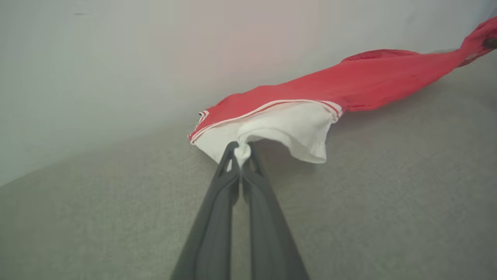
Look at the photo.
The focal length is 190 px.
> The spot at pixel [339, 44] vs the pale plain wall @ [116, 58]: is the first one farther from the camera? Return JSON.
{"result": true}
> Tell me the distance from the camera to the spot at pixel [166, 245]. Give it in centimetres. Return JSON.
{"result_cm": 16.9}
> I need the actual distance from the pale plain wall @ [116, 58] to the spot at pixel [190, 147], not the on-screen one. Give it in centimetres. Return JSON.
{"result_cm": 27.9}
